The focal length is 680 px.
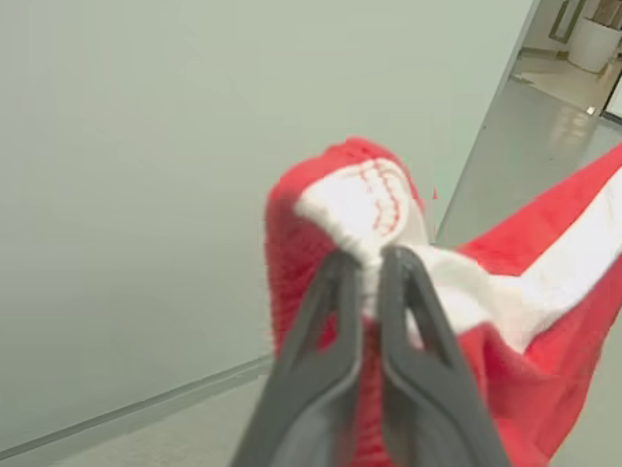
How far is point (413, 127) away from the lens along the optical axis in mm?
1096

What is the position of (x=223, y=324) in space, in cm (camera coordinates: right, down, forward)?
(-13.1, 13.8, 102.0)

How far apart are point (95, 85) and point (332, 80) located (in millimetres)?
344

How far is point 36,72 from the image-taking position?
634 mm

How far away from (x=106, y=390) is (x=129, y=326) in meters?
0.106

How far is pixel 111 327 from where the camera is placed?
0.866 m

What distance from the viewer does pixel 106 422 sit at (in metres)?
0.938

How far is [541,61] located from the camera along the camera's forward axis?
16.315ft

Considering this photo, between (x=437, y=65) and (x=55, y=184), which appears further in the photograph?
(x=437, y=65)

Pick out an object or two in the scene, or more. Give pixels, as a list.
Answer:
- garment (526, 393)

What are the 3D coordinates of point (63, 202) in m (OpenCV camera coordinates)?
(-0.261, -0.033, 0.725)

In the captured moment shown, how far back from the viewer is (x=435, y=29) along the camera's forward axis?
1.010 m

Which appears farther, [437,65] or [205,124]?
[437,65]

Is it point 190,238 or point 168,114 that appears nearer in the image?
point 168,114

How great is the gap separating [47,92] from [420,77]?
59.2 cm

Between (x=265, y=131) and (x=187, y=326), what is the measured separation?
1.000ft

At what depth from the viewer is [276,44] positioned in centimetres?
81.2

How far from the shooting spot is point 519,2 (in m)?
1.132
